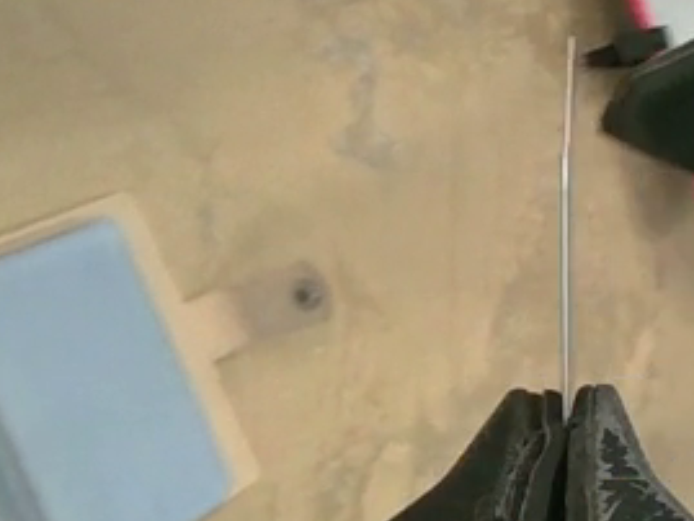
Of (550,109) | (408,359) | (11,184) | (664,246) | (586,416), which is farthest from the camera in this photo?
(664,246)

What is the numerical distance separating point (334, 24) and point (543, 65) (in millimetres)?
132

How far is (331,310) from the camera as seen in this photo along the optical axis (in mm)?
425

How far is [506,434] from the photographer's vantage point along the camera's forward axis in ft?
0.39

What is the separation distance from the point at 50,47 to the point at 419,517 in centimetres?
30.4

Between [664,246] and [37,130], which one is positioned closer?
[37,130]

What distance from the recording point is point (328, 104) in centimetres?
44.2

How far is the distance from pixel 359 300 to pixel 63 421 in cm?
12.5

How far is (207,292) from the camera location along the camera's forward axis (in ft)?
1.29

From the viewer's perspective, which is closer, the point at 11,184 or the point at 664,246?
the point at 11,184

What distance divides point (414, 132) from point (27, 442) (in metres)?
0.20

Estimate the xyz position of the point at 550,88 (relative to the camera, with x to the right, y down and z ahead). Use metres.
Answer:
(0.100, -0.085, 0.540)

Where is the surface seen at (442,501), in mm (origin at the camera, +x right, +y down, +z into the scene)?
(9, 21, 100)

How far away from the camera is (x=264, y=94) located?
16.65 inches

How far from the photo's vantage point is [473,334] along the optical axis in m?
0.47

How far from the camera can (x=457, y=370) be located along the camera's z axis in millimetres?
463

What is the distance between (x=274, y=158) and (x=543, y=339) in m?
0.16

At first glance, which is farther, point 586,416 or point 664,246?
point 664,246

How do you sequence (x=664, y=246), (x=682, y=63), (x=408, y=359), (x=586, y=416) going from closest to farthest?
(x=586, y=416)
(x=682, y=63)
(x=408, y=359)
(x=664, y=246)

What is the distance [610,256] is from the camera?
548 mm

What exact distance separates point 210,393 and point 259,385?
0.02 meters

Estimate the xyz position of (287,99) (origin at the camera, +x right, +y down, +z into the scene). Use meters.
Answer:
(-0.020, -0.060, 0.430)

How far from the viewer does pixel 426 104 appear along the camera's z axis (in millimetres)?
479
